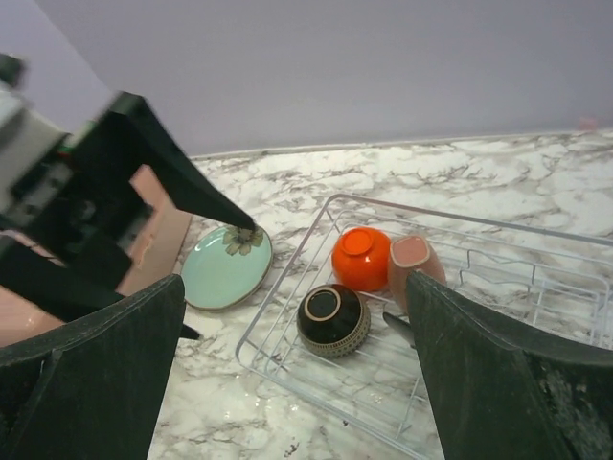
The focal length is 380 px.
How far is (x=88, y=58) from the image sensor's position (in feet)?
2.974

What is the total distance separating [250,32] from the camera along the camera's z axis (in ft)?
2.406

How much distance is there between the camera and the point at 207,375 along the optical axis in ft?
2.021

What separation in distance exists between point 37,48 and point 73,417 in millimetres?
1018

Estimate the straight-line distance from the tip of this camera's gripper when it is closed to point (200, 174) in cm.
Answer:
15.7

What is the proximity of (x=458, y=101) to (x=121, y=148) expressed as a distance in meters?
0.662

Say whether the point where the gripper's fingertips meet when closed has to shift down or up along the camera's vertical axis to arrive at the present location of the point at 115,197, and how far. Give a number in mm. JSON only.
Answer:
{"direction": "up", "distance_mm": 43}

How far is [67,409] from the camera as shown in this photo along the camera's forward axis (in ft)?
0.250

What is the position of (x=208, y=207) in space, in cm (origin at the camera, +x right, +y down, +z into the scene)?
(-7.8, -1.9, 29.2)

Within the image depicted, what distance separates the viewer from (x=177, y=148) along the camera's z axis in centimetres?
26.1

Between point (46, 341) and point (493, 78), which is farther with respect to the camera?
point (493, 78)

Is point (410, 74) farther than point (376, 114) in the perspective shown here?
No

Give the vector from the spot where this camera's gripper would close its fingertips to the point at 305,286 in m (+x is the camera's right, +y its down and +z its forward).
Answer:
(-0.001, 0.075, 0.516)

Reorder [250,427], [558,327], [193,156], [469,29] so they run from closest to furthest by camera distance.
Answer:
1. [558,327]
2. [250,427]
3. [469,29]
4. [193,156]

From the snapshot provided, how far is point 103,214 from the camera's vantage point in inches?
10.07

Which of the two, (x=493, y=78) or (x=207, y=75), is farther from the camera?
(x=207, y=75)

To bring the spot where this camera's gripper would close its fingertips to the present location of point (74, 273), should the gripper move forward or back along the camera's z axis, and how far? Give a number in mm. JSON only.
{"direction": "forward", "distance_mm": 62}

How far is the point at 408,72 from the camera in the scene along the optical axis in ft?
2.326

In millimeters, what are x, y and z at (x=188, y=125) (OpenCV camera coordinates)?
(-320, -284, 993)

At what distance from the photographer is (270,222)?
0.795 m

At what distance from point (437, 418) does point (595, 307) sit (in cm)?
51.5

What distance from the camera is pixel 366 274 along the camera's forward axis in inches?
22.05

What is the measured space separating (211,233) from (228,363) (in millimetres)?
287

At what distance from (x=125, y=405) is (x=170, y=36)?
869mm

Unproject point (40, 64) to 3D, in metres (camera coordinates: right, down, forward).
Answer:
(-0.594, -0.370, 0.822)

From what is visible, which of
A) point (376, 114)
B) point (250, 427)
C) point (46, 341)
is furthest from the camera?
point (376, 114)

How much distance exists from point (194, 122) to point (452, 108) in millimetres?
632
